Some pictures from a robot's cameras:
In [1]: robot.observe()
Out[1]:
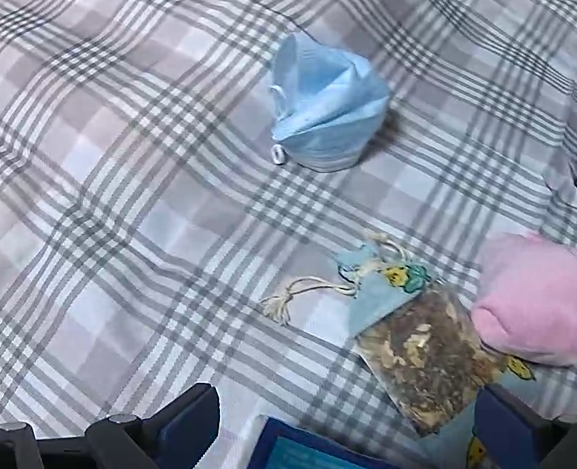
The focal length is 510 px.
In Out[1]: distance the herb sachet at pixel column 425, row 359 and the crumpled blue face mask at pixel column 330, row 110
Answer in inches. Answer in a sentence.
In the real scene, the herb sachet at pixel column 425, row 359 and the crumpled blue face mask at pixel column 330, row 110 are separated by 6.2 inches, point to point.
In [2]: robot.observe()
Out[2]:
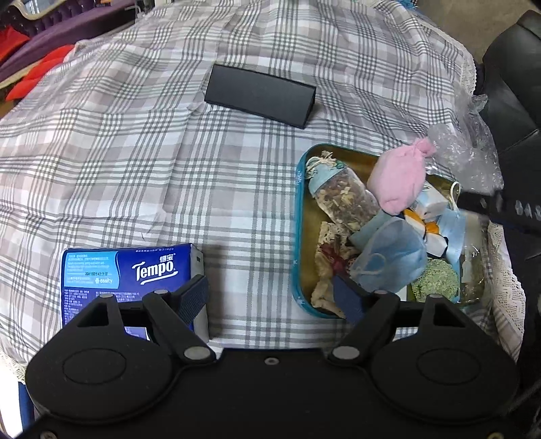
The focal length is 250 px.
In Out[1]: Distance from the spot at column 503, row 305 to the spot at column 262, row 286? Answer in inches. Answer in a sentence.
The real-world distance between the spot at column 262, row 286 and the spot at column 503, row 305 is approximately 5.3 inches.
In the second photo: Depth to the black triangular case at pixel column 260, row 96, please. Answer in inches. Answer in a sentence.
The z-distance from the camera to the black triangular case at pixel column 260, row 96 is 13.4 inches.
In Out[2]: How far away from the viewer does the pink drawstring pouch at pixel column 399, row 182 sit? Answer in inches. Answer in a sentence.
The pink drawstring pouch at pixel column 399, row 182 appears at a camera distance of 10.1 inches.
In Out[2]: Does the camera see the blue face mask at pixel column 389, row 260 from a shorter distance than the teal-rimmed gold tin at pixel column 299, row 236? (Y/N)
Y
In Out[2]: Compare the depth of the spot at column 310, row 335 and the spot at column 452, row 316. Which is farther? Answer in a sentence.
In terms of distance to the camera, between the spot at column 310, row 335 and the spot at column 452, row 316 the larger belongs to the spot at column 310, row 335.
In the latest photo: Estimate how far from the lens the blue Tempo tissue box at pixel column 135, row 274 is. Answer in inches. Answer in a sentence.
The blue Tempo tissue box at pixel column 135, row 274 appears at a camera distance of 7.7 inches.
